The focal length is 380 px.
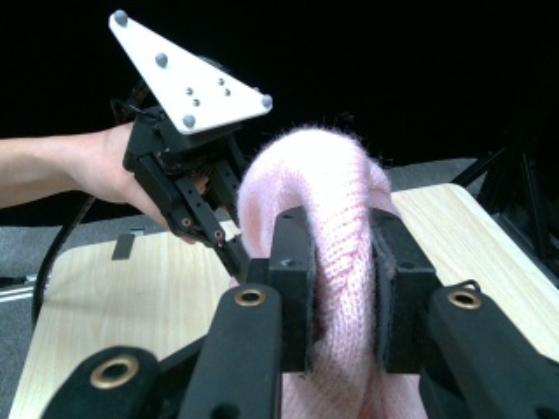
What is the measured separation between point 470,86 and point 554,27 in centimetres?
27.7

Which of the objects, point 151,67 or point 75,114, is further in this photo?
point 75,114

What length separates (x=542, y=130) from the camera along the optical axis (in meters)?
1.312

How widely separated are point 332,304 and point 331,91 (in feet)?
3.750

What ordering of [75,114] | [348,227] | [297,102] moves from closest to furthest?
[348,227] < [75,114] < [297,102]

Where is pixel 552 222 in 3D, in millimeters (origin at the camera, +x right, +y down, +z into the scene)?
(1024, 49, 1366)

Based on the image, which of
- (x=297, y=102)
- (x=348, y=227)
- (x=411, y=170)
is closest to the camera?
(x=348, y=227)

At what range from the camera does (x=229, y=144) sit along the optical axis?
0.270m

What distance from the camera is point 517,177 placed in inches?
56.35

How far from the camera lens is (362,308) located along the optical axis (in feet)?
0.268

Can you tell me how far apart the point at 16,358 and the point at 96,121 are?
733 mm

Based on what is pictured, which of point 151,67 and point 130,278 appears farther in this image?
point 130,278

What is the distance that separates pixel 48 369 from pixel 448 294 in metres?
0.451

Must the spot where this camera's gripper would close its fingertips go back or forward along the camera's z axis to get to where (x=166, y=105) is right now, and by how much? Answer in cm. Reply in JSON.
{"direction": "forward", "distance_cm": 8.5}

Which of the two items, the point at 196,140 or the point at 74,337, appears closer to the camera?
the point at 196,140

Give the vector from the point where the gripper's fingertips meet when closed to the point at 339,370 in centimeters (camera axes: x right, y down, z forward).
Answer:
(-0.1, 2.8, -3.1)

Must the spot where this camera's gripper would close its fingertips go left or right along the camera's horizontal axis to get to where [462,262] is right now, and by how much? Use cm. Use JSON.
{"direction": "right", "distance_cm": 22.3}

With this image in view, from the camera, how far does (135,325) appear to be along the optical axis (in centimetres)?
43.2

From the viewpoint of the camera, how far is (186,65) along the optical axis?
8.08 inches

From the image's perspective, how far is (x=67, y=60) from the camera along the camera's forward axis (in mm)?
942

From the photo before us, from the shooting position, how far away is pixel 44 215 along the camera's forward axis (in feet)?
4.135

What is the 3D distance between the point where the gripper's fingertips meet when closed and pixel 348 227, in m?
0.024

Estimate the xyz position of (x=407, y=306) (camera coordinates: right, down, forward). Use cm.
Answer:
(2.6, 2.0, 7.5)

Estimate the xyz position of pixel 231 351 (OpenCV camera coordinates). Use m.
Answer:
(-0.007, 0.021, 0.056)

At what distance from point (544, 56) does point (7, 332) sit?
1892mm

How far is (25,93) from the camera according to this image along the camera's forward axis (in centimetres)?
97.2

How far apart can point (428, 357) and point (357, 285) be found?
0.066ft
